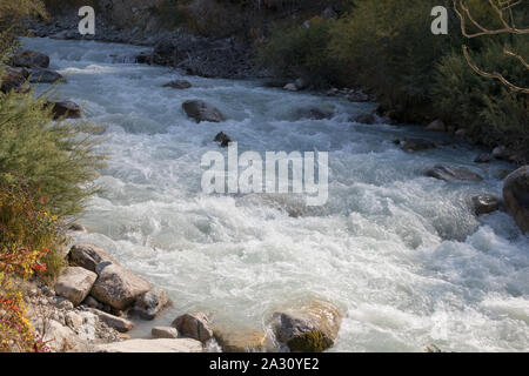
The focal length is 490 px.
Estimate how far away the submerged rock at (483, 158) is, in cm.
968.0
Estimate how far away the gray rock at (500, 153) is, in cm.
980.5
